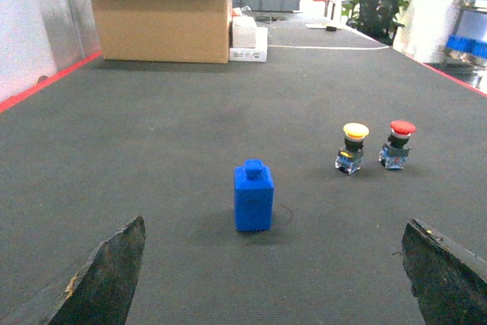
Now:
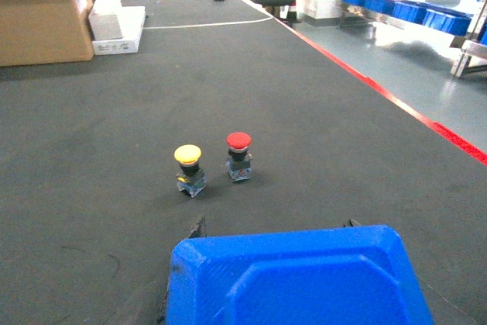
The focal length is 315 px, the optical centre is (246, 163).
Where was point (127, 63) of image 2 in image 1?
[259, 69]
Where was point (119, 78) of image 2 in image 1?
[255, 79]
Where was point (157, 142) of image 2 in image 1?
[303, 128]
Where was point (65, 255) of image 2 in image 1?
hidden
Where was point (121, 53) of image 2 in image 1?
[251, 61]
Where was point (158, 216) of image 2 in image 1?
[319, 183]
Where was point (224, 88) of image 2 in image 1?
[356, 96]
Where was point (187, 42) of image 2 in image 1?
[310, 58]
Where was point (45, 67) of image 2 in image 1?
[190, 64]
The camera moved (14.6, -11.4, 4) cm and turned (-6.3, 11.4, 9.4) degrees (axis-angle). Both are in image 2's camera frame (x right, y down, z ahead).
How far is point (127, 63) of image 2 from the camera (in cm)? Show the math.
Match in image 1: (259, 69)
Lens distortion: small
Corrected for the turn = (259, 69) rotated by (6.3, -11.4, -9.4) degrees = (176, 32)
Shift in x = 176 - 127 = 49 px
Pixels from centre = 176 - 246 = -70 px
Depth = (focal length · move right - pixels from centre · move ahead) / shift = (315 · 14.6 - (-70) · 4) / 49 = (4599 - (-280)) / 49 = 4879 / 49 = 99.6 cm
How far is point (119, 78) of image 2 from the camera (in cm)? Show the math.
Match in image 1: (255, 79)
Lens distortion: small
Corrected for the turn = (255, 79) rotated by (6.3, -11.4, -9.4) degrees = (173, 44)
Shift in x = 173 - 119 = 54 px
Pixels from centre = 173 - 246 = -73 px
Depth = (focal length · move right - pixels from centre · move ahead) / shift = (315 · 14.6 - (-73) · 4) / 54 = (4599 - (-292)) / 54 = 4891 / 54 = 90.6 cm
